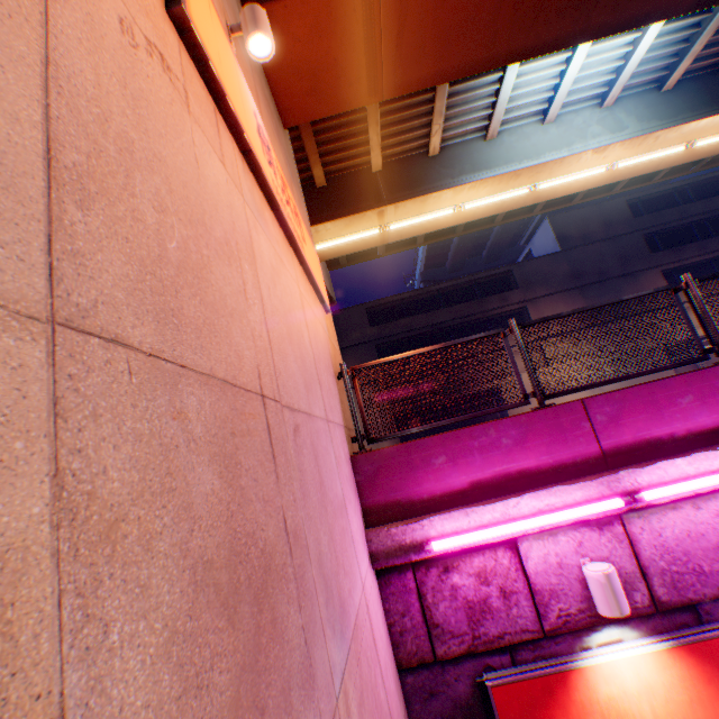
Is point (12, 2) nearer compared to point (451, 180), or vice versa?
point (12, 2)

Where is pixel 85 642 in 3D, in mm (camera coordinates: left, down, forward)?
(469, 484, 616)

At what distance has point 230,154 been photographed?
8.15ft

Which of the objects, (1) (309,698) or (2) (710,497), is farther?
(2) (710,497)

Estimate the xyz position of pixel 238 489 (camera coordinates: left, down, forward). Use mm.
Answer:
(444, 477, 1320)

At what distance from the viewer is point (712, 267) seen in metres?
26.0

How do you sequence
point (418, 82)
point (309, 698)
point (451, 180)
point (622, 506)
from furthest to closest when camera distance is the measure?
point (451, 180)
point (418, 82)
point (622, 506)
point (309, 698)

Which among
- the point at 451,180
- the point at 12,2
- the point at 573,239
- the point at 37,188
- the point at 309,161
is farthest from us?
the point at 573,239

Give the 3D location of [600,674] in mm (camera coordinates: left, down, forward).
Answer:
(-2448, 3202, 3652)

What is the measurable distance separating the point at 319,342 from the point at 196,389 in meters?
3.32

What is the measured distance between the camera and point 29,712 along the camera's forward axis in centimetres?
51

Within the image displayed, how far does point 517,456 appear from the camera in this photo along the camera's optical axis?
4.35 m

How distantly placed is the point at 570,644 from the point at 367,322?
23688 millimetres

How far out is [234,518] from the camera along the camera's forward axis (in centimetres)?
123

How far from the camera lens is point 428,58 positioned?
6.81 metres

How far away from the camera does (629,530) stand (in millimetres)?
4012

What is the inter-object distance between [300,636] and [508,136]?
42.8 ft

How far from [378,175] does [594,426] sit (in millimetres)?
9449

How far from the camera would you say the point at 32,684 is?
0.52 meters

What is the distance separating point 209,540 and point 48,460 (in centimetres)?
56

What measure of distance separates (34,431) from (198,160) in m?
1.65

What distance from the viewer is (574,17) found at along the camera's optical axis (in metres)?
6.72
